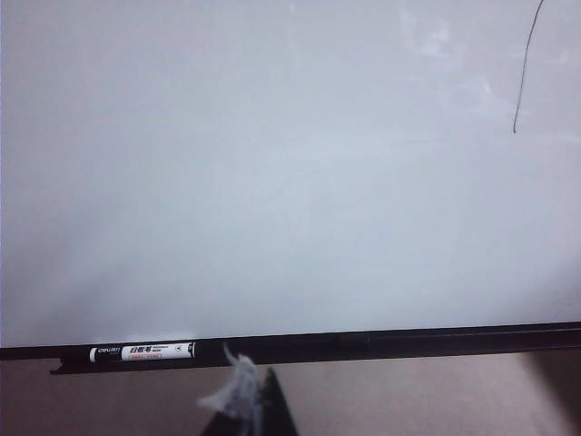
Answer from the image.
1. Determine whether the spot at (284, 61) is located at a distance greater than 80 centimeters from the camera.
No
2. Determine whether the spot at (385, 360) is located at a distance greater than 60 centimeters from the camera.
No
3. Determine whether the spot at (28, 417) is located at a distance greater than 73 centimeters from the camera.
No
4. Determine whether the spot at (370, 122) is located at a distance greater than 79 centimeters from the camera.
No
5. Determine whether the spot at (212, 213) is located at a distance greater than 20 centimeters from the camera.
Yes
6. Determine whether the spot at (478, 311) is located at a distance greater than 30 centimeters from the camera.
Yes
